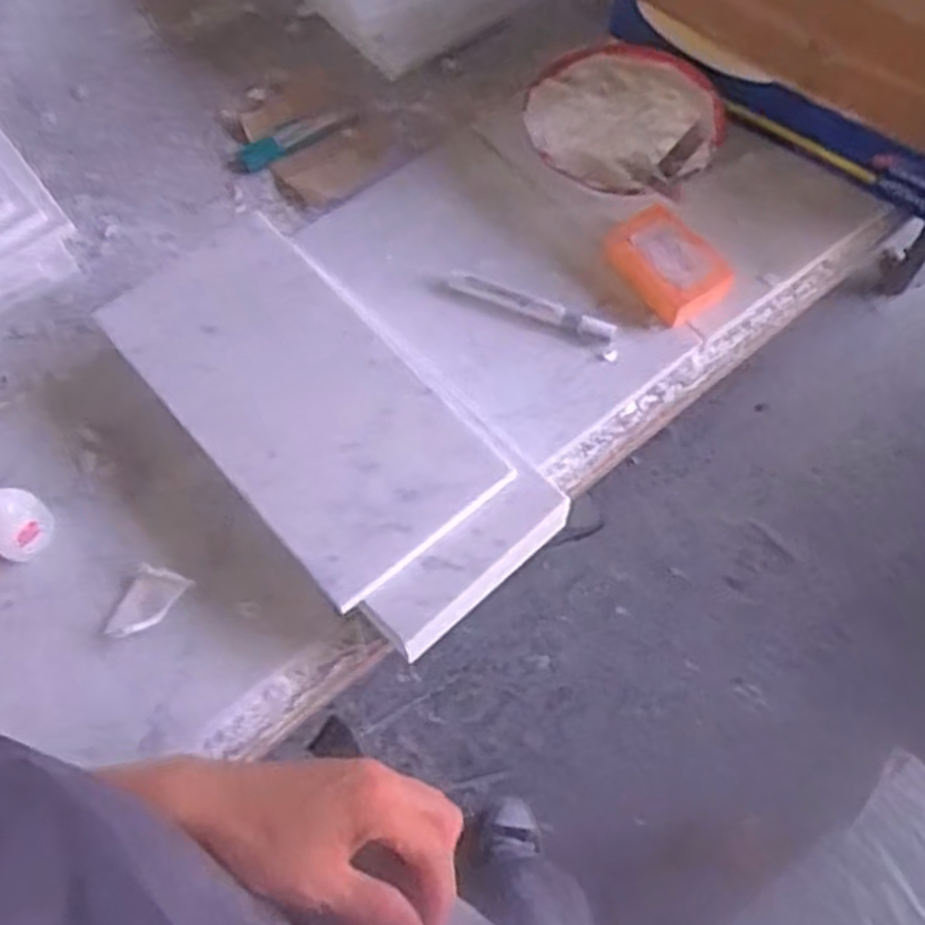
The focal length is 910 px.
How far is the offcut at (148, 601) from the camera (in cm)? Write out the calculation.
Edges: (162, 568), (118, 638)
Physical span ≈ 5.9 cm
Span in pixels = √((162 - 118)² + (638 - 568)²) = 83 px
Distance from the camera = focal length · physical span / span in pixels = 910 · 5.9 / 83 = 64.7 cm
